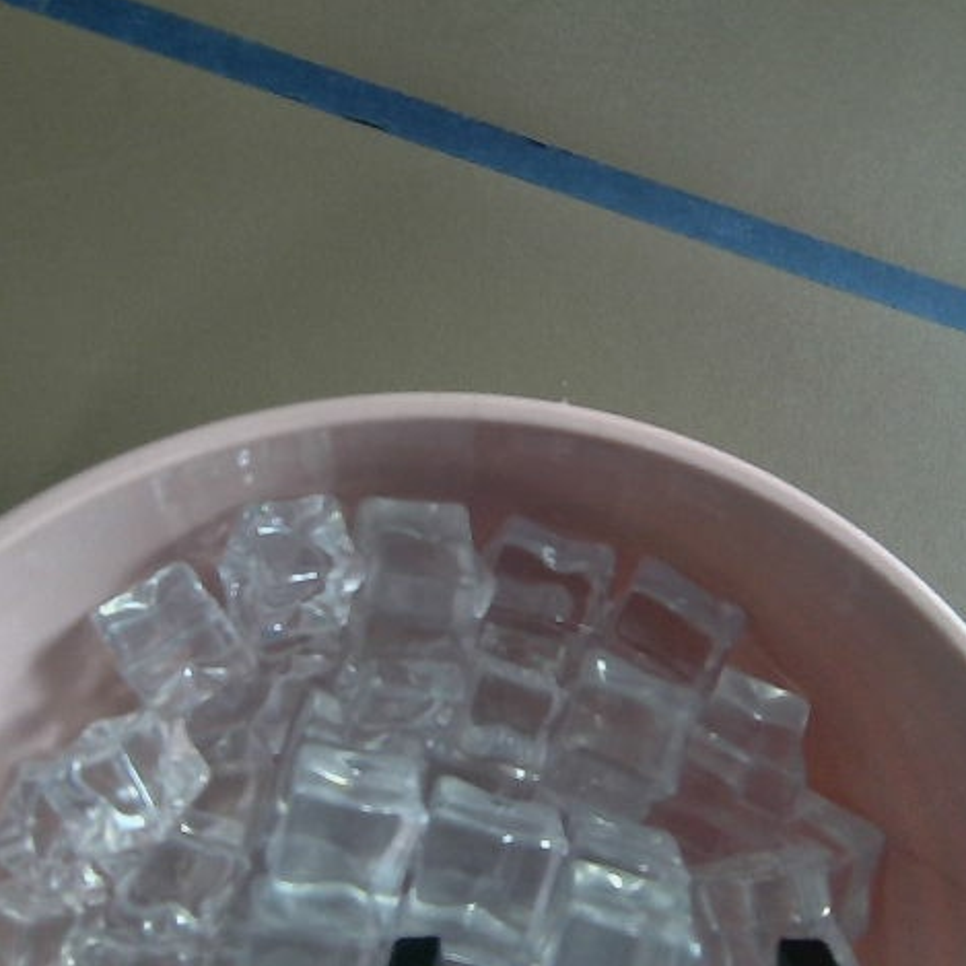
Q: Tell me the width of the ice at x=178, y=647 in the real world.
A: 2.1cm.
